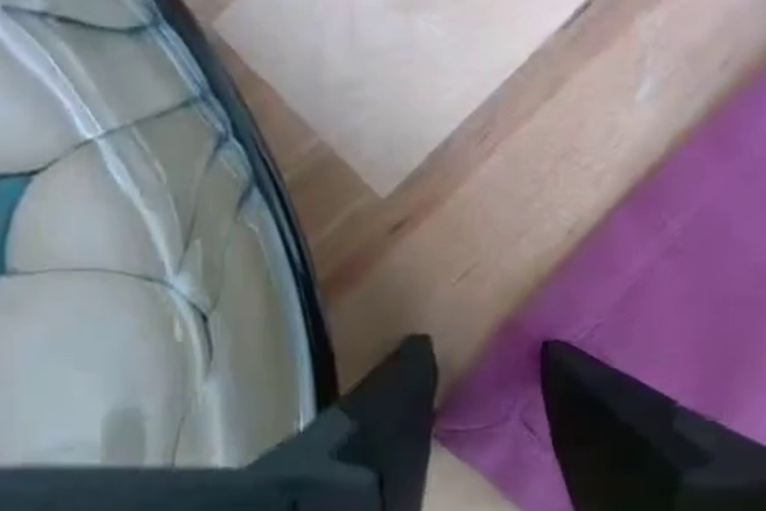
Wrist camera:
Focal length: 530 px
- How should the TCP move, along its own three axes, to reach the magenta napkin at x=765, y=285? Use a full sentence.
- The displacement from the fingertips to the magenta napkin in the end-effector frame is 5.2 centimetres right, 1.8 centimetres up and 0.0 centimetres forward.
